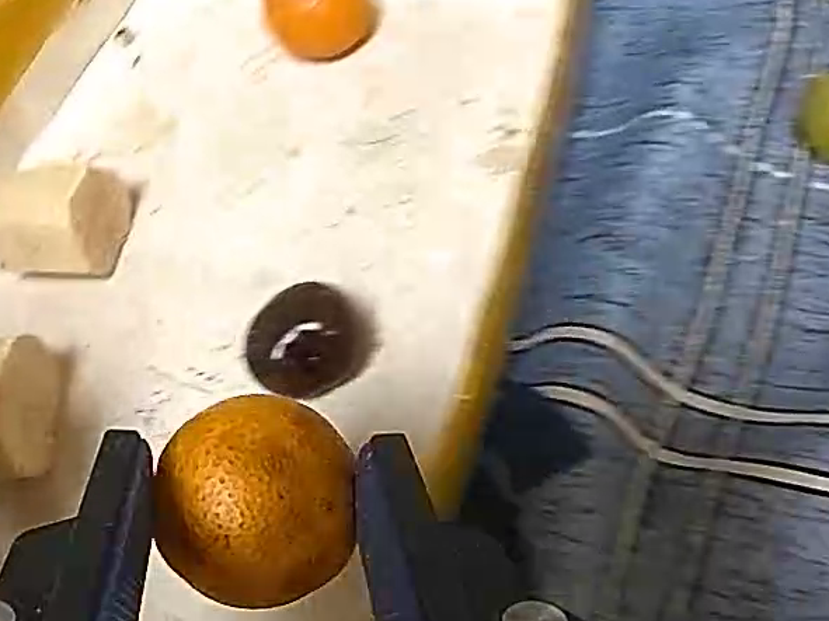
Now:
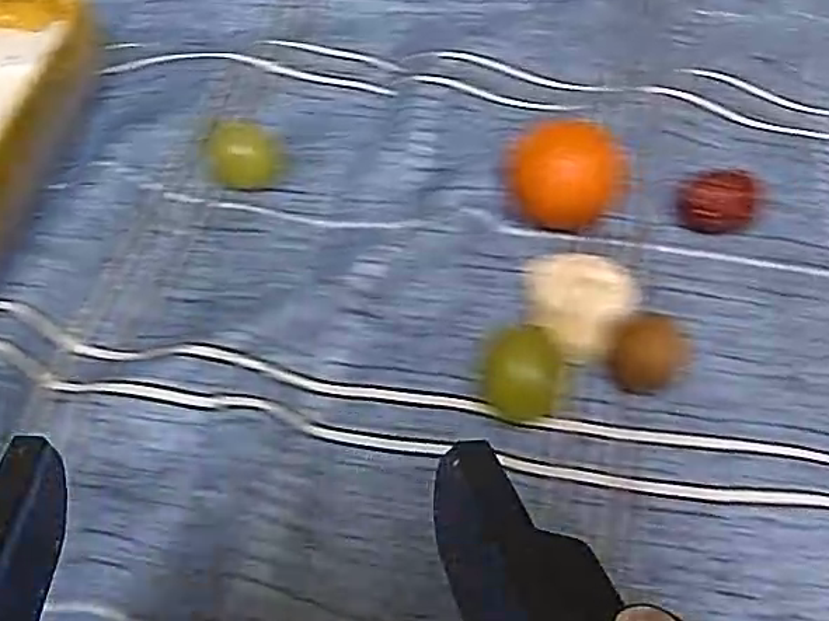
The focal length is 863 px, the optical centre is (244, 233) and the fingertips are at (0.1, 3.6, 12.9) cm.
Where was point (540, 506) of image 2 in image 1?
out of view
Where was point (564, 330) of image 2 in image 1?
out of view
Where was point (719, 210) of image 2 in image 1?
out of view
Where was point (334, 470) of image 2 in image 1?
out of view
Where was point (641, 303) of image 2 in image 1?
out of view
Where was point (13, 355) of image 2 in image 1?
[613, 417]
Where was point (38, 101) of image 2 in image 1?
[574, 13]
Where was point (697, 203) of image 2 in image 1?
out of view
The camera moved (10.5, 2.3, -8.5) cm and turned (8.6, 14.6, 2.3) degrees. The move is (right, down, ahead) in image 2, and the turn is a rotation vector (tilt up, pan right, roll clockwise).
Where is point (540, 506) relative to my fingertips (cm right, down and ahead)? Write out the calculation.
Same point in image 1: out of view, so can't triangulate
Estimated depth ≈ 20.1 cm
Right of the camera ≈ 7.5 cm
Down from the camera ≈ 6.9 cm
Offset = (right, down, depth) − fingertips = (7.5, 6.9, 20.1) − (0.1, 3.6, 12.9) = (7.4, 3.3, 7.2) cm
Would closing now pinch that exact spot? no
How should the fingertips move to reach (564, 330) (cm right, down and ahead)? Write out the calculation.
Same point in image 1: out of view, so can't triangulate
Estimated depth ≈ 22.5 cm
Right of the camera ≈ 8.8 cm
Down from the camera ≈ 2.7 cm
Offset = (right, down, depth) − fingertips = (8.8, 2.7, 22.5) − (0.1, 3.6, 12.9) = (8.7, -0.9, 9.6) cm
Would closing now pinch that exact spot? no
